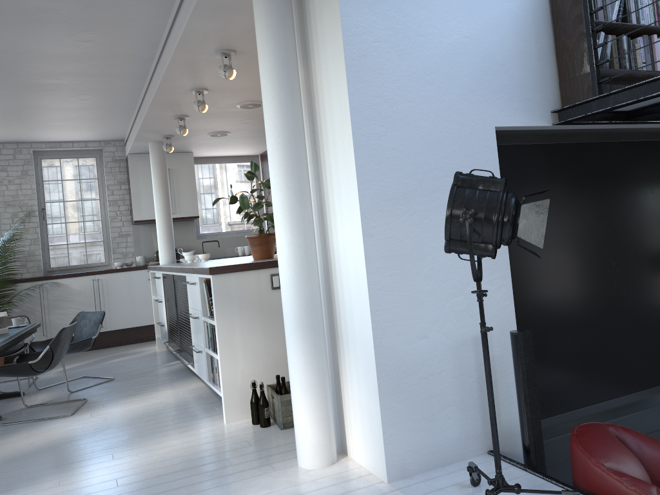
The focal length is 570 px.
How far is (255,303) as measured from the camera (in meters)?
4.51

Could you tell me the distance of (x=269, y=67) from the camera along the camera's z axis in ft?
11.1

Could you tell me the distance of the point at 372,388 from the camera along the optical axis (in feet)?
10.2

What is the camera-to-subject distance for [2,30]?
472 cm

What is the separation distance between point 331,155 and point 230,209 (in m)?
7.21

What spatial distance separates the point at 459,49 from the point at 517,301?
62.6 inches

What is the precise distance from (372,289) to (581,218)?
1722 mm

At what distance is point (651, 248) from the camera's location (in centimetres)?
413

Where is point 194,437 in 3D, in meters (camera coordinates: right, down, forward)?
(-0.98, 1.53, 4.11)

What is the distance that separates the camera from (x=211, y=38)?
453cm

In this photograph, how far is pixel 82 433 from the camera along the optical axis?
4476 mm

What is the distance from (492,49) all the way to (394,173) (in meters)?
1.07

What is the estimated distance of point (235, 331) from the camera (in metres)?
4.43

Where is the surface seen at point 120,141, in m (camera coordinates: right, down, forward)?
(-3.49, -1.38, 9.50)

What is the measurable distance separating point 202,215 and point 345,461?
7.28m

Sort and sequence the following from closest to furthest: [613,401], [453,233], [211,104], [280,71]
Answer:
[453,233]
[280,71]
[613,401]
[211,104]

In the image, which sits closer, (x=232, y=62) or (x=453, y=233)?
(x=453, y=233)

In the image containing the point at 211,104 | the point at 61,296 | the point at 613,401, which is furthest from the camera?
the point at 61,296

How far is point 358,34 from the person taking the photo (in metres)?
3.13

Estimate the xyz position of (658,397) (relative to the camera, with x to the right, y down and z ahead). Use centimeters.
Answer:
(233, 123, 405)

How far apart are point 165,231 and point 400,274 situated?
590 centimetres

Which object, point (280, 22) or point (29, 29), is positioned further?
point (29, 29)

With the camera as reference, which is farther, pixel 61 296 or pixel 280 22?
pixel 61 296
